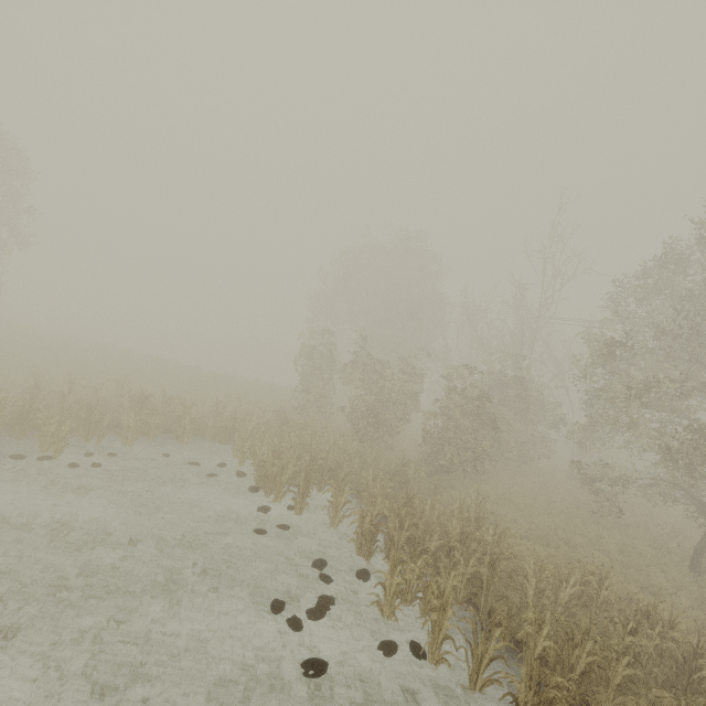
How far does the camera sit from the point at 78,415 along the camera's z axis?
44.1 feet

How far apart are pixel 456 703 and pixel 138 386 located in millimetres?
21375

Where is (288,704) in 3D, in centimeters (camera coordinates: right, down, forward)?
(-113, 617, 620)

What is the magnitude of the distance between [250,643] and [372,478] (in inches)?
257

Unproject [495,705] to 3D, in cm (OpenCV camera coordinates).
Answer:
(277, 684, 685)

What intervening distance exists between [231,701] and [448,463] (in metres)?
12.4

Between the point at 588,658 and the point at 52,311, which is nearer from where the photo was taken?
the point at 588,658

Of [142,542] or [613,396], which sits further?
[613,396]

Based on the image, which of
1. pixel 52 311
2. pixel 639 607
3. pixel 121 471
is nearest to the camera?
pixel 639 607

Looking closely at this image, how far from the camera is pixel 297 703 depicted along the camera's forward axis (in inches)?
246

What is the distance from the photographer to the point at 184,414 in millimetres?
15109

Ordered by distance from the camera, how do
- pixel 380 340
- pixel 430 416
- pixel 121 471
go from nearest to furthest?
1. pixel 121 471
2. pixel 430 416
3. pixel 380 340

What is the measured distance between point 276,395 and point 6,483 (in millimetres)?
15933

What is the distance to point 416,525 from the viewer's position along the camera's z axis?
10.0 m

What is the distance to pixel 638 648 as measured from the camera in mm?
7258

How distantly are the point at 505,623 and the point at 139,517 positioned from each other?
9.89 metres

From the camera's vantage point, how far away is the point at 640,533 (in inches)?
609

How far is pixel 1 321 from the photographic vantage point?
31188mm

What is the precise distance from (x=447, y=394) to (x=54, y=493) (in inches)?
595

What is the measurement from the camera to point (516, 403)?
20406mm

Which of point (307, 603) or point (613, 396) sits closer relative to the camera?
point (307, 603)

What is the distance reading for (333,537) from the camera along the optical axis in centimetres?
1123
